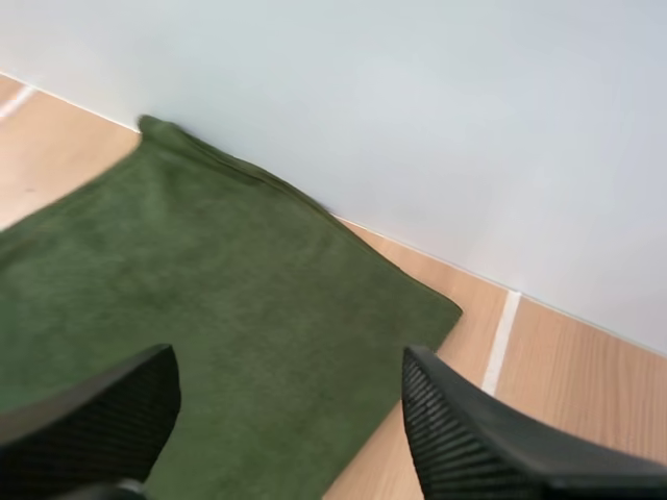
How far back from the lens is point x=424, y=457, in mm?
It's about 93 mm away.

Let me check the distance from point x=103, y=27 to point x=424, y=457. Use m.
The distance is about 0.404 m.

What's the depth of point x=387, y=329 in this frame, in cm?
38.1 cm.

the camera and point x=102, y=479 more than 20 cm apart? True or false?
False.

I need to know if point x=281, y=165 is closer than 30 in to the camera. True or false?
True.

